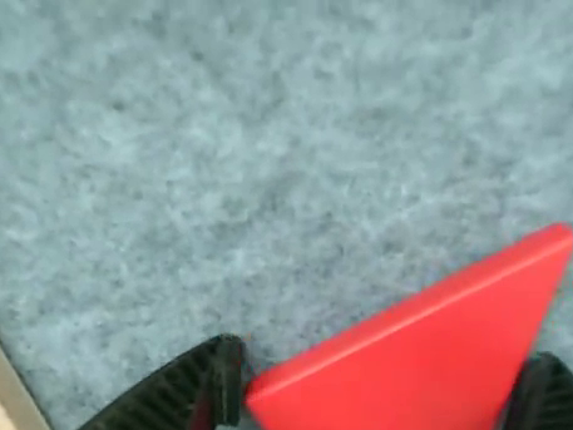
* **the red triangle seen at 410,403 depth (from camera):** 11.9 centimeters
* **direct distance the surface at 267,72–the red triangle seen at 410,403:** 7.5 centimeters
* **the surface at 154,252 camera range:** 12.0 centimeters
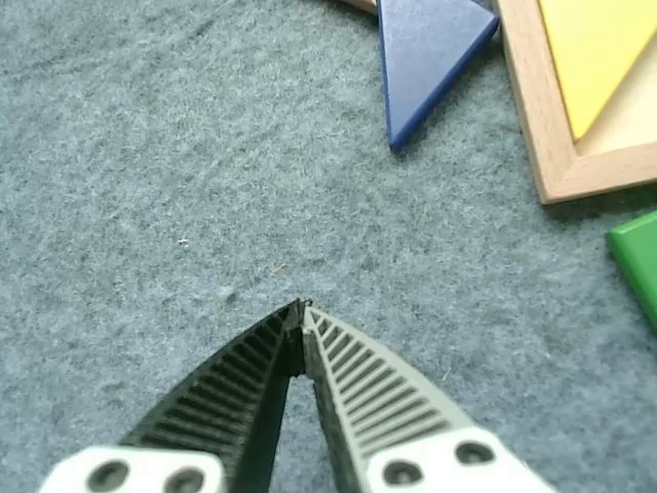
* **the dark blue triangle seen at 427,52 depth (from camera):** 14.1 centimeters
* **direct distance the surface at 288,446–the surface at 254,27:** 13.7 centimeters
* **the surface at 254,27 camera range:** 15.9 centimeters
